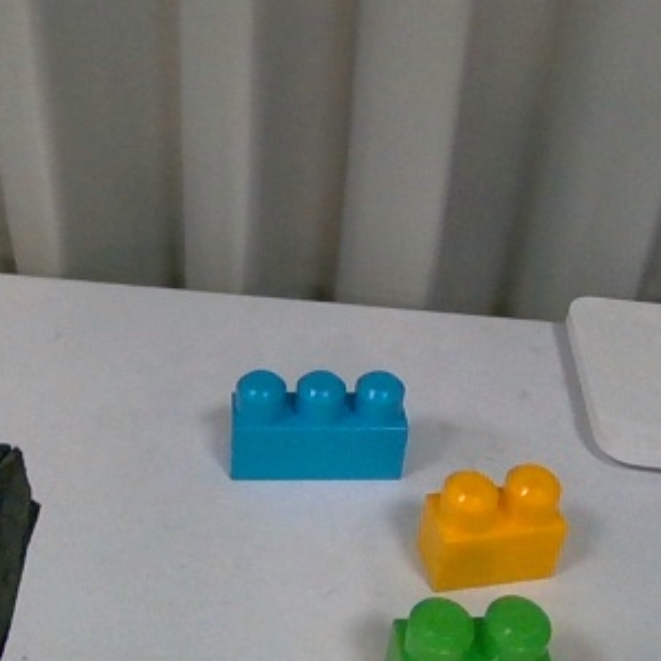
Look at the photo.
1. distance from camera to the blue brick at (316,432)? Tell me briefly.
The depth is 479 millimetres.
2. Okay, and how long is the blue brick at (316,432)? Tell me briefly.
95 millimetres or so.
